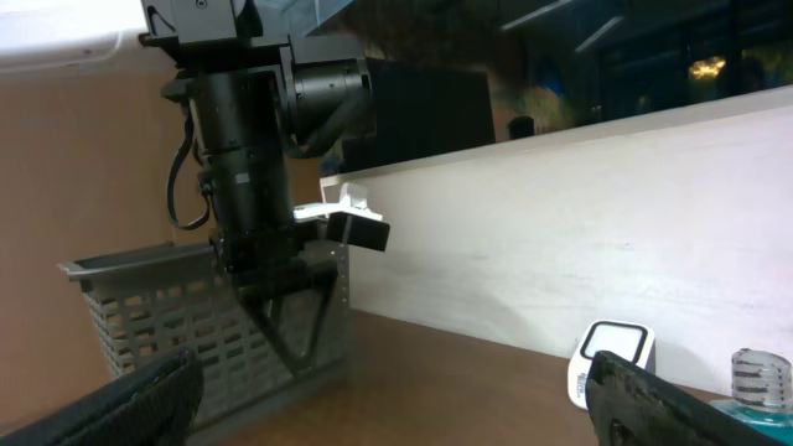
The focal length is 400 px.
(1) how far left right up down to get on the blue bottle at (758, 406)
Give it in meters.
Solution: 0.260 to the right / 0.167 down
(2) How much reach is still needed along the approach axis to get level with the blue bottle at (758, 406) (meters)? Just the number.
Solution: 0.135
